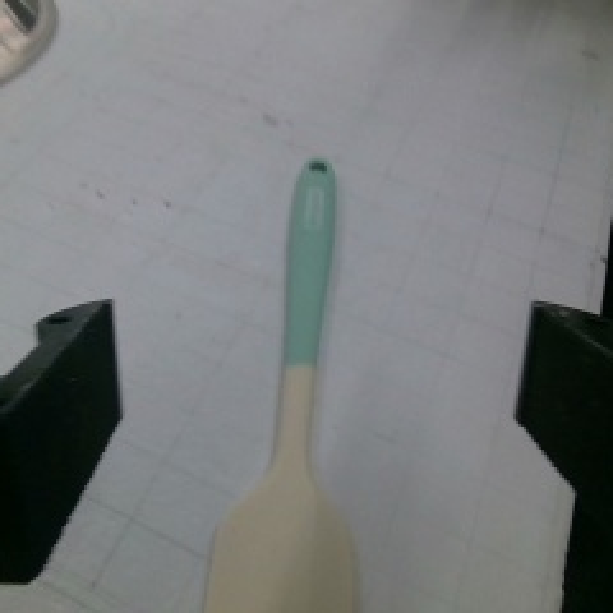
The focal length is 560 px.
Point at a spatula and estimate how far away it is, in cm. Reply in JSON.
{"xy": [282, 570], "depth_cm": 15.9}
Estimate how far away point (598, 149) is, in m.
0.27
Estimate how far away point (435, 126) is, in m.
0.28
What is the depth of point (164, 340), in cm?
20.1
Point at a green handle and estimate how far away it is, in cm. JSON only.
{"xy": [315, 185], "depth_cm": 24.7}
